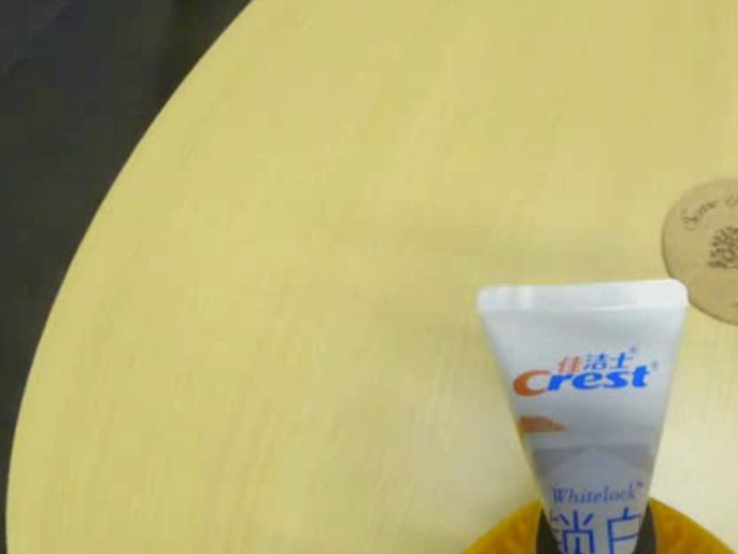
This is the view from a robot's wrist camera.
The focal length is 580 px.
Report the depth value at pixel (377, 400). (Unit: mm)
Approx. 312 mm
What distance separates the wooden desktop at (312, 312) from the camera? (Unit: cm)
Approx. 34.5 cm
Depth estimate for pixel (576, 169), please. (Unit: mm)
Approx. 331 mm
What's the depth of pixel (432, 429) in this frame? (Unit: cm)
Approx. 29.7 cm
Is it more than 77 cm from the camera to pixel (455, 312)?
No
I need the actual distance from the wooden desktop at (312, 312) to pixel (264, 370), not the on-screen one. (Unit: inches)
Approx. 2.0 in
